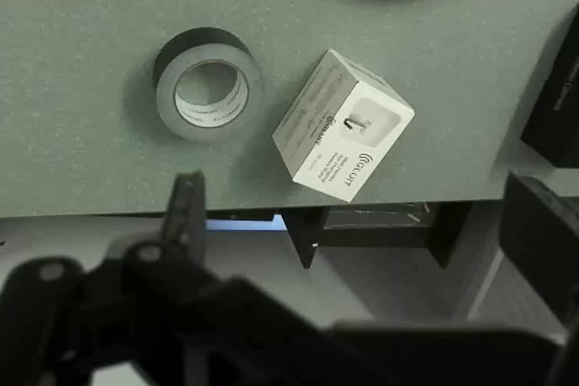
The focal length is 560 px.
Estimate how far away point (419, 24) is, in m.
0.663
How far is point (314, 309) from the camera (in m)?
0.905
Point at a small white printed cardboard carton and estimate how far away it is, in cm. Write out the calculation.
Pixel: (344, 130)
Endpoints: (293, 102), (382, 159)
Size in pixels = sqrt((382 - 293)**2 + (159 - 102)**2) = 106 px
Physical size ~ 12.3 cm
Depth = focal length * physical size / size in pixels = 560 * 12.3 / 106 = 65.0 cm
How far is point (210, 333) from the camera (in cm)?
8.8
